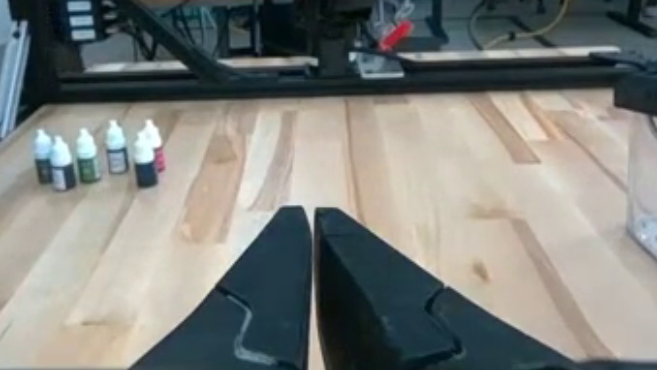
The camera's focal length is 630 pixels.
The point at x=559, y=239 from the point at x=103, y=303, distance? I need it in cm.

31.2

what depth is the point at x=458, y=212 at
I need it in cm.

50.1

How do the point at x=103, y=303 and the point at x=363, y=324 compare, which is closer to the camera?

point at x=363, y=324

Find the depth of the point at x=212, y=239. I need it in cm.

46.6

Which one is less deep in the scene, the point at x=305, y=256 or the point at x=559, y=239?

point at x=305, y=256

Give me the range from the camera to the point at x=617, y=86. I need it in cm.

39.5

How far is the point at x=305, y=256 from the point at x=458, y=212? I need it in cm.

42.7

